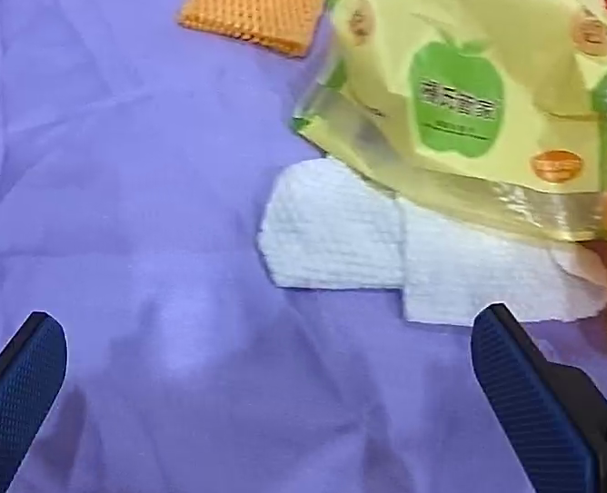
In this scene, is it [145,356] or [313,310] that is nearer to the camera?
[145,356]

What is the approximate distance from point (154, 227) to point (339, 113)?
0.09m

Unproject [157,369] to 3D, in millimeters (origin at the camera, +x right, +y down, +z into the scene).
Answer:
(-45, 40, 170)

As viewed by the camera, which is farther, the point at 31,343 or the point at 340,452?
the point at 340,452

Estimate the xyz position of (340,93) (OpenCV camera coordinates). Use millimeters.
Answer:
(16, -62, 224)

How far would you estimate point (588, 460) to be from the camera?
0.07 metres

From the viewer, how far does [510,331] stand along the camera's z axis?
0.343 feet

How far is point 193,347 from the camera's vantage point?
0.581ft

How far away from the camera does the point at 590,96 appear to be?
0.616 ft

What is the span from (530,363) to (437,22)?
14.2cm

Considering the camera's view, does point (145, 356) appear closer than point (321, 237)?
Yes

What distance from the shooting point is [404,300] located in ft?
0.65

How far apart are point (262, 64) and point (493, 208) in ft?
0.42

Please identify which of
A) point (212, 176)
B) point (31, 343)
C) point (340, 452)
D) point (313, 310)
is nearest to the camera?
point (31, 343)

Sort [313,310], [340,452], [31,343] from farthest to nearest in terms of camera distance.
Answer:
[313,310] → [340,452] → [31,343]

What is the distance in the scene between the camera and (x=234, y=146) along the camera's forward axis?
225 millimetres

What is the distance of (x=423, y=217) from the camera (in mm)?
209

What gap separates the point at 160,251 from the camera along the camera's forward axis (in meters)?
0.19

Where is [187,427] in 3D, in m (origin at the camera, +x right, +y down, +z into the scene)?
(-0.034, 0.056, 0.164)

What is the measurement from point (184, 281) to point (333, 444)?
0.242ft

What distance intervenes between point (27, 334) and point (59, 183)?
11.4 cm

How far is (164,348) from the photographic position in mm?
175

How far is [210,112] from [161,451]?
142mm
